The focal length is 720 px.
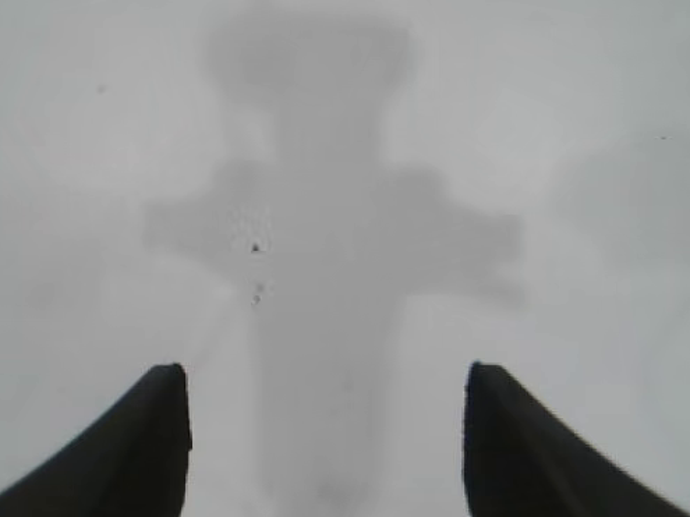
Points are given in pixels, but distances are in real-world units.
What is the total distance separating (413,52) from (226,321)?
15.3 centimetres

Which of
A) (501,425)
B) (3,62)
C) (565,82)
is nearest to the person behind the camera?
(501,425)

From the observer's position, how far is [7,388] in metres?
0.37

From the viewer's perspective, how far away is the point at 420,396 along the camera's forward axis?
0.34m

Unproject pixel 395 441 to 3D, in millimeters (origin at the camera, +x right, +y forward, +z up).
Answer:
(24, 351, -89)

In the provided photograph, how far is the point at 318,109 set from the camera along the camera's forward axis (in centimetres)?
32.3

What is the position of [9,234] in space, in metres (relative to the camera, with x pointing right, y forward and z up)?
(-0.167, 0.356, 0.012)

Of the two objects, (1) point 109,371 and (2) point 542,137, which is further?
(1) point 109,371

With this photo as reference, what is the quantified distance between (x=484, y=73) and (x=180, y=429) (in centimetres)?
23.8

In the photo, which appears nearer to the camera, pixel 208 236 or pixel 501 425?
pixel 501 425

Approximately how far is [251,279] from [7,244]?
12.5 cm

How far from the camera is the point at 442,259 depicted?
1.082ft

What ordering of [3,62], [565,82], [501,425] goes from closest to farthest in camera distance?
[501,425] < [565,82] < [3,62]

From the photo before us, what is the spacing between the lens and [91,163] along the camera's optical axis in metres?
0.34

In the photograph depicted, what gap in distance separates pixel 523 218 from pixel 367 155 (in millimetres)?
75

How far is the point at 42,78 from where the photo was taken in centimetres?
33.6

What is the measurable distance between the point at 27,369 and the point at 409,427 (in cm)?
19.8

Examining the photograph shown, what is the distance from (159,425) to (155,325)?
263 mm

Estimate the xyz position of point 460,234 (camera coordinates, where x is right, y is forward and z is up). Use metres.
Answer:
(0.052, 0.326, 0.011)

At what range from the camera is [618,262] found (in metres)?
0.32

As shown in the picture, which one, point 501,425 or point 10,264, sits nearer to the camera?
point 501,425

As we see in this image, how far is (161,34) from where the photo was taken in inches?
12.78

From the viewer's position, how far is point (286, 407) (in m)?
0.36
